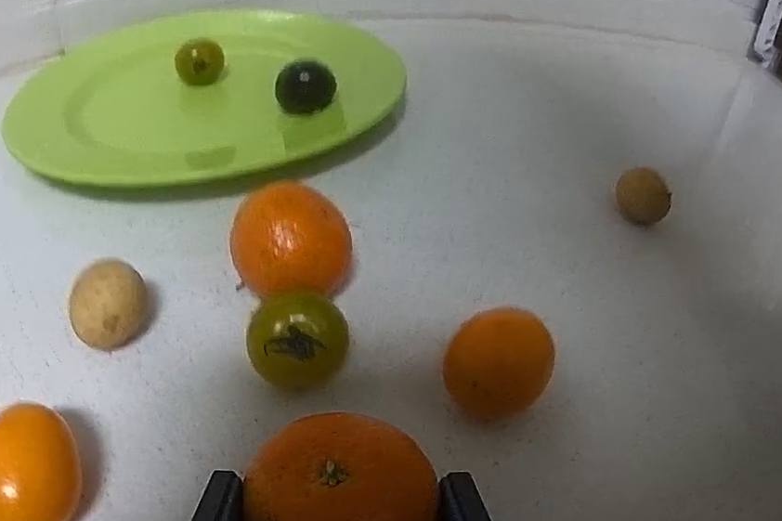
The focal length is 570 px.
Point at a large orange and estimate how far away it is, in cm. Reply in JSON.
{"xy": [341, 504], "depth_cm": 9.5}
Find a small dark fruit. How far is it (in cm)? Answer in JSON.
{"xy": [306, 84], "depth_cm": 25.2}
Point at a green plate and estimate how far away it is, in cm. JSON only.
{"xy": [124, 124], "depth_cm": 26.5}
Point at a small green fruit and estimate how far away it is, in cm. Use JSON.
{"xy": [198, 61], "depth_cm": 28.0}
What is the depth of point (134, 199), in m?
0.230
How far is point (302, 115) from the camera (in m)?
0.265
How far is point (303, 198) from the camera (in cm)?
17.6
